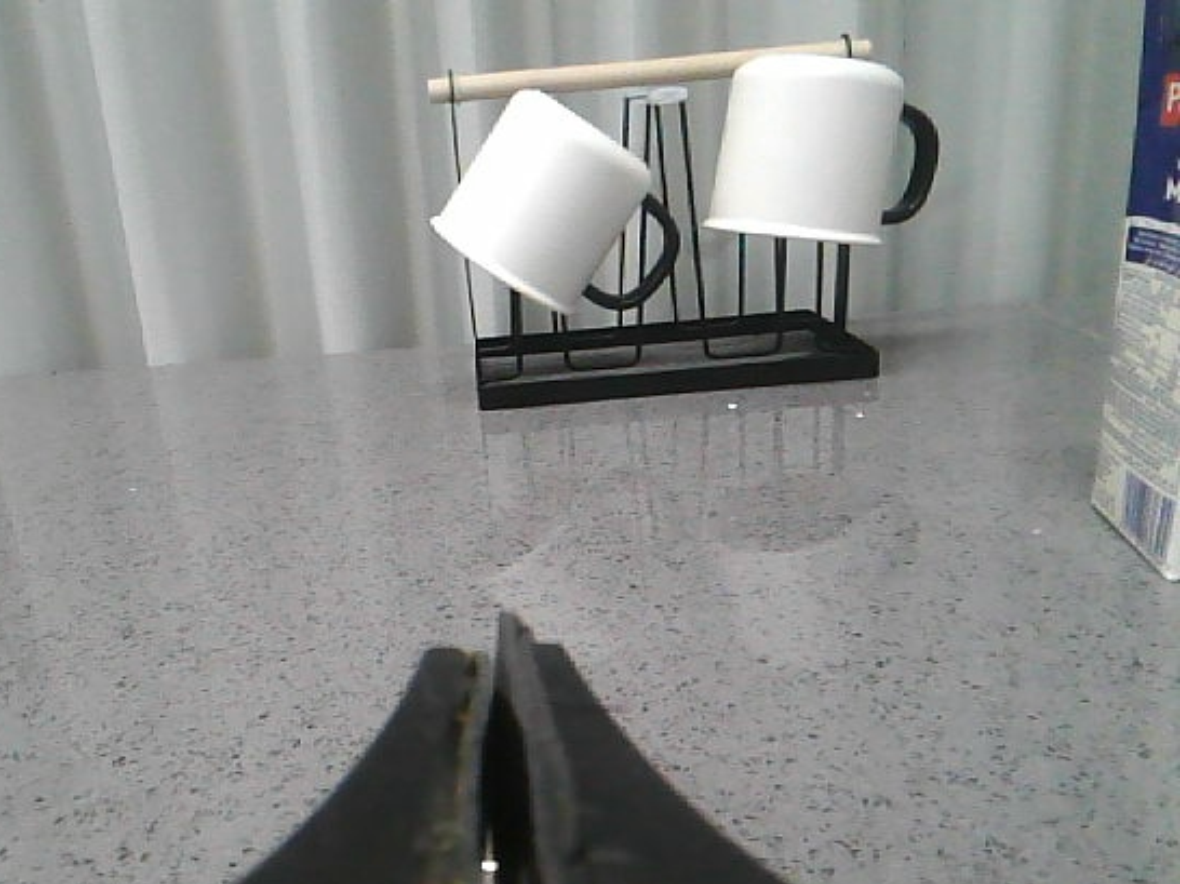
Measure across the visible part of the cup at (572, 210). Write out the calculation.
True span ≈ 8.7 cm
Opposite edges: (520, 290), (617, 145)
Apparent span = √((617 − 520)² + (290 − 145)²) = 174 px
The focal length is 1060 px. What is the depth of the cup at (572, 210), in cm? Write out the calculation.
Depth = focal length × true span ÷ apparent span = 1060 × 8.7 ÷ 174 = 53.0 cm
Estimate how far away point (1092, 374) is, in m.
0.58
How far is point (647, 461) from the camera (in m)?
0.51
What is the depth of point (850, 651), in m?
0.32
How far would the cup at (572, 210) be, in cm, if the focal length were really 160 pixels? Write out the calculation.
Depth = focal length × true span ÷ apparent span = 160 × 8.7 ÷ 174 = 8.0 cm
